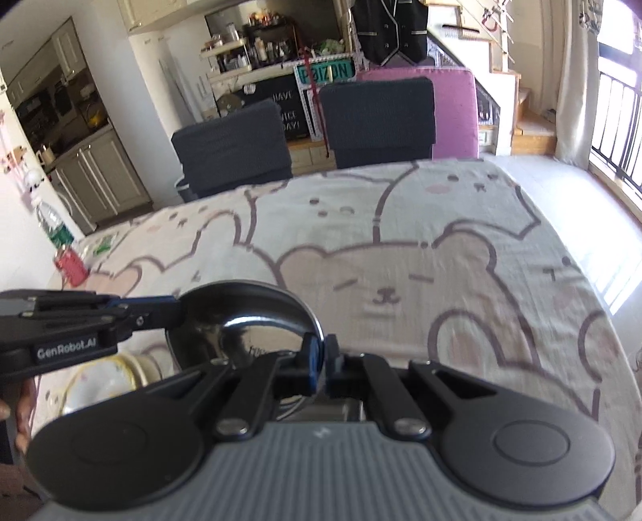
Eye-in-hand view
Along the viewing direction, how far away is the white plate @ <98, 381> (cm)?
Maybe 30.7 cm.
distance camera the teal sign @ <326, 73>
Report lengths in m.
I'd estimate 1.624 m.
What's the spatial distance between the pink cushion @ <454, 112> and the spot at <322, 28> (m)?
I get 1.177 m.
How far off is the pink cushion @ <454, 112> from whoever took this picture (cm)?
Close to 154.9 cm.
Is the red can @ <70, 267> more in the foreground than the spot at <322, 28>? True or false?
True.
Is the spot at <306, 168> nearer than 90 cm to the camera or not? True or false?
False.
